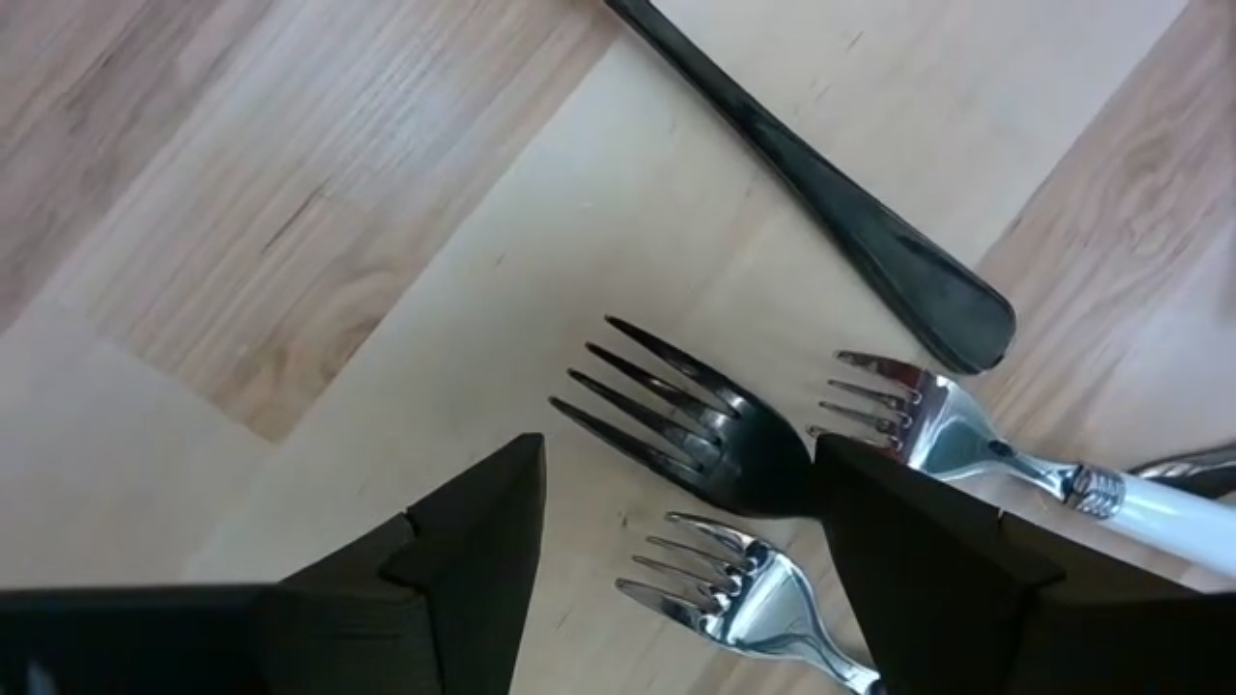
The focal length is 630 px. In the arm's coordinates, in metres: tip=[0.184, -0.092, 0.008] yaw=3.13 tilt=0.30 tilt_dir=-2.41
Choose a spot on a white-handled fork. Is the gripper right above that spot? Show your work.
White-handled fork: pixel (1024, 473)
Where the gripper would land: (672, 452)
Gap right in the image ≈ 0.084 m
Gap up in the image ≈ -0.013 m
Image right, in the arm's axes = (cos(yaw), sin(yaw)) = (cos(3.13), sin(3.13)) = (-1.000, 0.012)
Image up, in the arm's axes = (-sin(yaw), cos(yaw)) = (-0.012, -1.000)
Move = gap right × image right + gap up × image up = 0.084 × (-1.000, 0.012) + (-0.013) × (-0.012, -1.000) = (-0.084, 0.014) m
Target = tip + move = (0.184, -0.092) + (-0.084, 0.014) = (0.100, -0.078) m
Distance to move = √((-0.084)² + 0.014²) = 0.085 m
Lined up (within 0.02 m)? 0.085 ≥ 0.02, so no
